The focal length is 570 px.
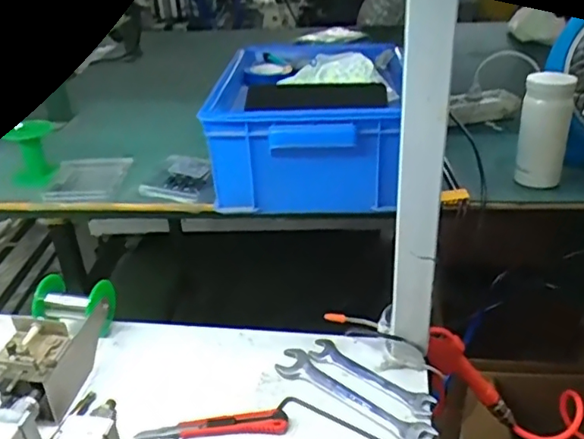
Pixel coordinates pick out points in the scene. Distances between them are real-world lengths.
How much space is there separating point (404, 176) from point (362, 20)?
44.47 inches

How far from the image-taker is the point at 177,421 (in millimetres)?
598

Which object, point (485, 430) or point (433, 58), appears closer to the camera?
point (433, 58)

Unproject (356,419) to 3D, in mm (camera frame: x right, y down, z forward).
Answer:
(67, 207, 592)

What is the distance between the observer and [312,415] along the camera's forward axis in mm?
597

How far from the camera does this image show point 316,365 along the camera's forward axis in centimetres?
65.8

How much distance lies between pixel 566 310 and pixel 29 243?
169.0 centimetres

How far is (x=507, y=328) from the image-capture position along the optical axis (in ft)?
3.877

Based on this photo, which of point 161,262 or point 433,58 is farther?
point 161,262

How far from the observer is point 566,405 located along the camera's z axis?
0.796 meters

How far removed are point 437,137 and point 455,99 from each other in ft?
1.692

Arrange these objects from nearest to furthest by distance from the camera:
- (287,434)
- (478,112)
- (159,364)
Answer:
(287,434) → (159,364) → (478,112)

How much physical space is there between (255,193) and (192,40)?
4.287 ft

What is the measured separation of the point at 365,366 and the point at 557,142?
35.9 centimetres

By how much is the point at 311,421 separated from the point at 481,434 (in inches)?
25.20

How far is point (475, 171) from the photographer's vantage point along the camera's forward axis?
0.738 m

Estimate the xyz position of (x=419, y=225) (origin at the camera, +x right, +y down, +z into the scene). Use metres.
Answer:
(0.125, 0.006, 0.563)

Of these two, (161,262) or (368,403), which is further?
(161,262)

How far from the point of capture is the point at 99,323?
0.684 m

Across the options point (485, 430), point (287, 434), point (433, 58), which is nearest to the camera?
point (433, 58)

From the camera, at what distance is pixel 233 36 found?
67.94 inches

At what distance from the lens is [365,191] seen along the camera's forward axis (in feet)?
2.181

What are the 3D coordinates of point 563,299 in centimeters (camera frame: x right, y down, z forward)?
(53.0, 15.6, 111.4)
